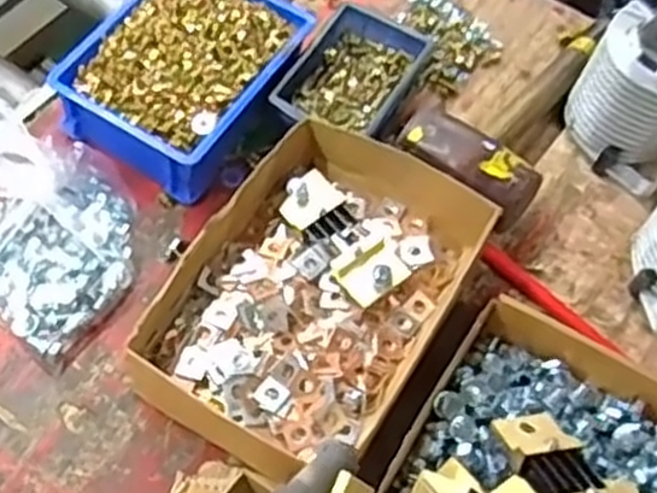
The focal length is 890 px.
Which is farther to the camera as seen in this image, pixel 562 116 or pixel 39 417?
pixel 562 116

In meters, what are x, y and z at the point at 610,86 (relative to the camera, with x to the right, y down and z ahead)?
(0.233, -0.133, 0.773)

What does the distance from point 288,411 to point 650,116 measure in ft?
1.317

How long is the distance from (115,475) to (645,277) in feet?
1.455

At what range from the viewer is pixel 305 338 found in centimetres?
67.8

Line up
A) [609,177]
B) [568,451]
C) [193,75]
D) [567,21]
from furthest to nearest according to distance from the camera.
[567,21], [609,177], [193,75], [568,451]

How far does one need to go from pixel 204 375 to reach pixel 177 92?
0.235m

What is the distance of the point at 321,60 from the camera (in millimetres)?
813

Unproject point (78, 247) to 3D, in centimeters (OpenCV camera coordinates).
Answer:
(-19.6, 0.1, 68.4)

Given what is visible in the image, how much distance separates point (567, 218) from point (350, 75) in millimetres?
227

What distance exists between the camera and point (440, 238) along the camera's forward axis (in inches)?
29.08

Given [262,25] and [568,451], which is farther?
[262,25]

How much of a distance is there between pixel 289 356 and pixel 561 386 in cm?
20.3

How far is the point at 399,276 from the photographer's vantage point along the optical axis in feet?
2.281

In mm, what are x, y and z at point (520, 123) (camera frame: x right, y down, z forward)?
(164, -106, 794)

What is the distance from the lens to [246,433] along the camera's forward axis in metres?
0.637

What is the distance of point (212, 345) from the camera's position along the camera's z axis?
66.1cm

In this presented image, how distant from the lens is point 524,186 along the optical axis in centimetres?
72.4

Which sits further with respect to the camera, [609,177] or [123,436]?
[609,177]

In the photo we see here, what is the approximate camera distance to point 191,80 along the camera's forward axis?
2.398ft

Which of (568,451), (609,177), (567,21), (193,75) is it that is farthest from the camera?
(567,21)

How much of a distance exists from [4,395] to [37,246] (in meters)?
0.118

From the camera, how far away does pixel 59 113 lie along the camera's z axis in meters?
0.765
